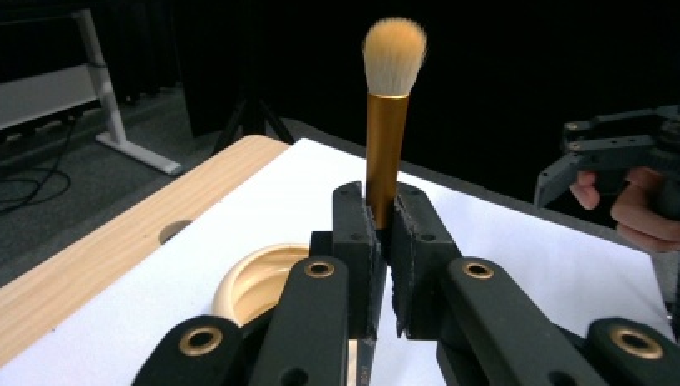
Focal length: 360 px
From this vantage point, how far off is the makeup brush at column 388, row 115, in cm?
8.5cm

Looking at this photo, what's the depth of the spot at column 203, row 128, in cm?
166.7cm

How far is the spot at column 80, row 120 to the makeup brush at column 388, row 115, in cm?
232.6cm

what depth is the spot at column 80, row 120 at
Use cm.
191.4cm

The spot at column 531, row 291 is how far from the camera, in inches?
15.0in

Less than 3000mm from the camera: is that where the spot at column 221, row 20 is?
Yes

